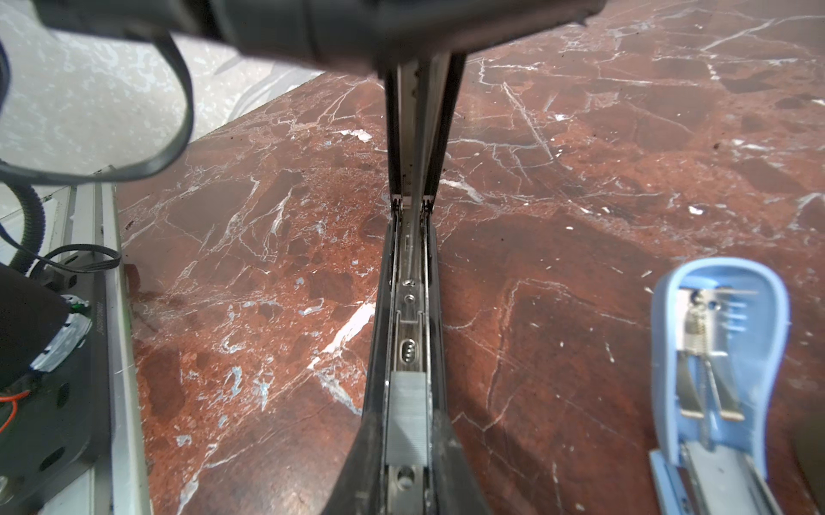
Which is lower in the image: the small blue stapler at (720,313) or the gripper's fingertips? In the image, the gripper's fingertips appear lower than the small blue stapler at (720,313).
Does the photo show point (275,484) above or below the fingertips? In the photo, point (275,484) is below the fingertips.
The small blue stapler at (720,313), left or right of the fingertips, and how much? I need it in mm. Estimate: 99 mm to the right.
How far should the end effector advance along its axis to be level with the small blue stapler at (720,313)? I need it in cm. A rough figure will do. 1 cm more.
